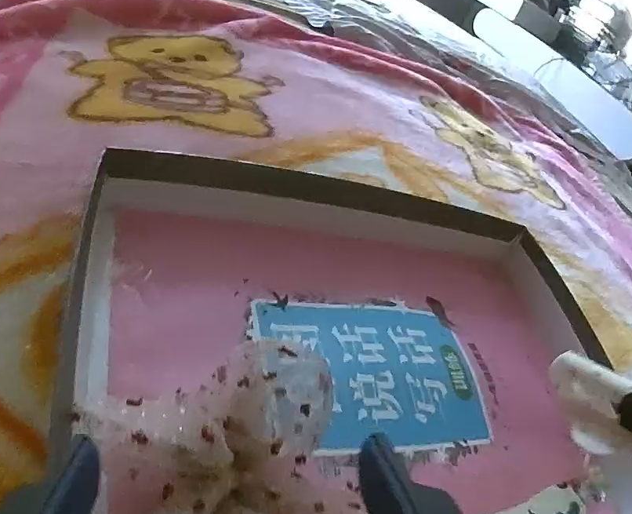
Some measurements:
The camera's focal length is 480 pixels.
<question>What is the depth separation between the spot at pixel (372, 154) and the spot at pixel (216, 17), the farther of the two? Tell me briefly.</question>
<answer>by 113 millimeters</answer>
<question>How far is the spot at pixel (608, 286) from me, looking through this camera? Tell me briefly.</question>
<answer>The camera is 447 millimeters from the spot at pixel (608, 286).</answer>
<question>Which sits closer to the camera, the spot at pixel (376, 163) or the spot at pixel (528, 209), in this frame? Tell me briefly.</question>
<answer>It looks like the spot at pixel (376, 163) is nearer.</answer>
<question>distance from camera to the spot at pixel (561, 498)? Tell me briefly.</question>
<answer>Depth: 220 millimeters.</answer>
